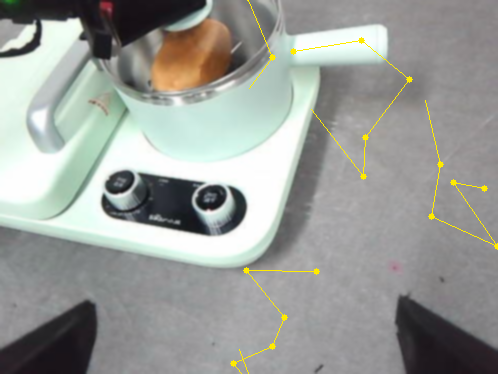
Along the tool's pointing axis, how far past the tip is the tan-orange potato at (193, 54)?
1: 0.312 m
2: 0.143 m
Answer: 1
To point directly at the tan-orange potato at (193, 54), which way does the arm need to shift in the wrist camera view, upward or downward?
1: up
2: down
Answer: 1
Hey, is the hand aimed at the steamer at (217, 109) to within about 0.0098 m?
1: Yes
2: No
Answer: 2
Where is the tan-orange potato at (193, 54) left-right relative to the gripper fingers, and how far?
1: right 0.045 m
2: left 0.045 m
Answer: 2
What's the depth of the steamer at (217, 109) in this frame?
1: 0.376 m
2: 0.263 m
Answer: 1
